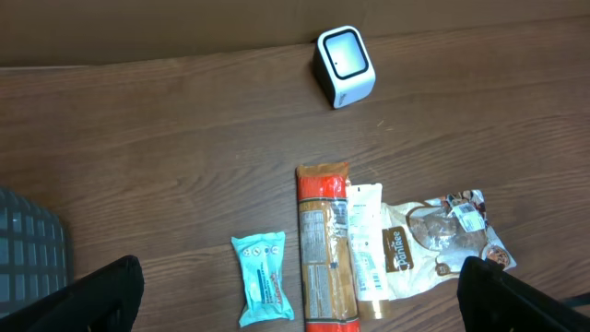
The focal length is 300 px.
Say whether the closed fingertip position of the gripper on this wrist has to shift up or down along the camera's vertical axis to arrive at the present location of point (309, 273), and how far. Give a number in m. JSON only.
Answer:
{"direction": "down", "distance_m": 0.131}

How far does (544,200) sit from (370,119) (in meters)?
0.38

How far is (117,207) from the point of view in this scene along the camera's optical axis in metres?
0.49

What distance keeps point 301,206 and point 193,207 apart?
183 mm

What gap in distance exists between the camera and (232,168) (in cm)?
53.3

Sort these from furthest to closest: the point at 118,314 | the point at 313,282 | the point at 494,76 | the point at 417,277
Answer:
1. the point at 494,76
2. the point at 417,277
3. the point at 313,282
4. the point at 118,314

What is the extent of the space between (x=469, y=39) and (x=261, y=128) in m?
0.55

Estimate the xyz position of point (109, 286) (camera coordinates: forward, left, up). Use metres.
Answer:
(0.078, 0.049, -0.031)

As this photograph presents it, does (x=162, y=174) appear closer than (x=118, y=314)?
No

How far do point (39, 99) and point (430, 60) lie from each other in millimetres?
788

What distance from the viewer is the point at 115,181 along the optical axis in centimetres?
50.3

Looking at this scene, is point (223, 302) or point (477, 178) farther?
point (477, 178)

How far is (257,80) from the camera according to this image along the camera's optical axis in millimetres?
600

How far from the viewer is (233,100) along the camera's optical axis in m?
0.58

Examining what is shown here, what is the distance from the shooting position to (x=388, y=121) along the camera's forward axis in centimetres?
60.3

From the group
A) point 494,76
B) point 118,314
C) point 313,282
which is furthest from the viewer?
point 494,76

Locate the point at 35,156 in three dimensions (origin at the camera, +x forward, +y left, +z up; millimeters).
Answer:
(501, 442, 18)

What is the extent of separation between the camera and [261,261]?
46.3cm

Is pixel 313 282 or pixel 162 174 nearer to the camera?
pixel 313 282

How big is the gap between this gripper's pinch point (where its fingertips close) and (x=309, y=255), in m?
0.39

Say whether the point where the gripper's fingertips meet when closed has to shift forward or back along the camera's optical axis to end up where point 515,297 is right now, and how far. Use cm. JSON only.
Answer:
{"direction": "back", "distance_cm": 2.8}

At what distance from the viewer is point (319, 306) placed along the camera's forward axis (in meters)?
0.44

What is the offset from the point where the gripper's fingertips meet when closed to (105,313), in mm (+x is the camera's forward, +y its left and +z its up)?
(-17, 50, -5)

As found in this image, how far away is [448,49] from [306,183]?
0.48 m

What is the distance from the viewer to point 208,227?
0.49 m

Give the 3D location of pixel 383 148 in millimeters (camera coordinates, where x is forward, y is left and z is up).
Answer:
(580, -168, 34)
